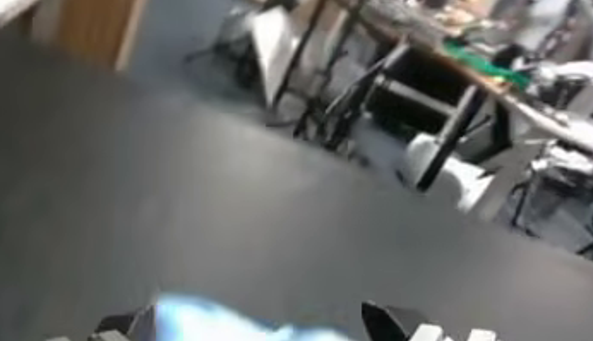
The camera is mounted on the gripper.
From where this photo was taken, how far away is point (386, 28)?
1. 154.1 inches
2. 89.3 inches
2

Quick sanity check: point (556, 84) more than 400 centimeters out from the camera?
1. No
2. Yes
1

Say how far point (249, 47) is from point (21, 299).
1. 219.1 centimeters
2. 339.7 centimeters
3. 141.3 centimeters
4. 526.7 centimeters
2

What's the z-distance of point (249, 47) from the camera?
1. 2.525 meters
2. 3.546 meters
2

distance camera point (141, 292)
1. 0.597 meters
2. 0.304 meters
2

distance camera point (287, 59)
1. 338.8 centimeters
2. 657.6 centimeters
1

